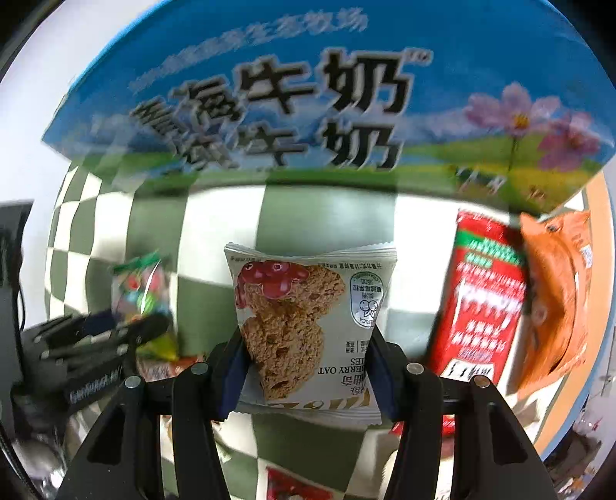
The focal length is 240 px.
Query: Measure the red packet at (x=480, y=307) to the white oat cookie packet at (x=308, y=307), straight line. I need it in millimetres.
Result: Going straight from the red packet at (x=480, y=307) to the white oat cookie packet at (x=308, y=307) covers 92 mm.
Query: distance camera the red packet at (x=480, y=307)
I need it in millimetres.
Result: From the lens, the red packet at (x=480, y=307) is about 100 mm away.
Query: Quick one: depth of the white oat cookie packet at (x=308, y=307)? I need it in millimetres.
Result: The distance from the camera to the white oat cookie packet at (x=308, y=307) is 95 mm.
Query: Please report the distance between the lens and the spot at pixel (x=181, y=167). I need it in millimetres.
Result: From the lens, the spot at pixel (x=181, y=167) is about 136 mm away.
